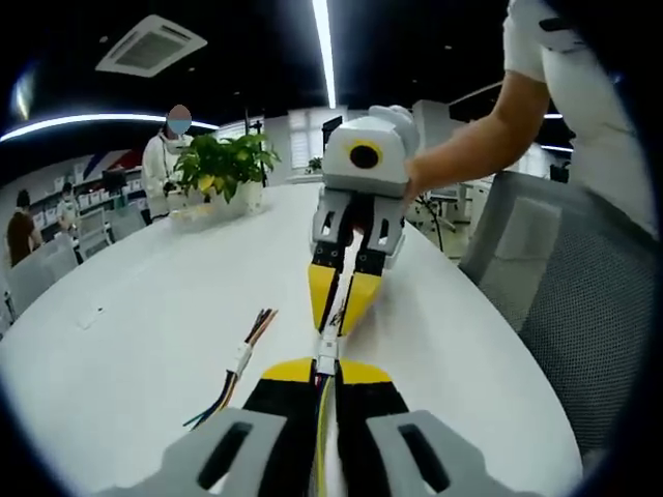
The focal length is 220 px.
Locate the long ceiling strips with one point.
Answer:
[323, 47]

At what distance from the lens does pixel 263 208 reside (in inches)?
32.55

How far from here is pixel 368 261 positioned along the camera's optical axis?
6.59 inches

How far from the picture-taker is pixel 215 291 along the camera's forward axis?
0.912ft

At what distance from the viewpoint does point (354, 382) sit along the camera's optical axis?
0.262ft

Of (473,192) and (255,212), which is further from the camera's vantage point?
(473,192)

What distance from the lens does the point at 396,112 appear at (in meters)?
0.161

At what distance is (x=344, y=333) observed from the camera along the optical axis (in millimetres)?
148

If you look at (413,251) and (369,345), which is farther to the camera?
(413,251)

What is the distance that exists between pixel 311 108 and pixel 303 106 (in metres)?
0.230

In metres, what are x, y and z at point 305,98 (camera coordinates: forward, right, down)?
(4.213, -0.565, -3.806)

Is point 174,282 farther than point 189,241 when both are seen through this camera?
No

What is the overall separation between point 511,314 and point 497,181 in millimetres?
198

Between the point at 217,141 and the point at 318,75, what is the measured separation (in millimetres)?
3965

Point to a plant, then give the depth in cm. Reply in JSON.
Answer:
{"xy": [223, 166], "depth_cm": 59.6}

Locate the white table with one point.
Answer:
[135, 311]

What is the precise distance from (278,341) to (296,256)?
20.1cm

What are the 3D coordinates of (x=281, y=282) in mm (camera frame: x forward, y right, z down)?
(295, -65, 34)

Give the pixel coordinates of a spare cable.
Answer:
(240, 362)

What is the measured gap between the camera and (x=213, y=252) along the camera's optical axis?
0.424 m

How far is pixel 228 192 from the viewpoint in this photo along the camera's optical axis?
61.8 cm
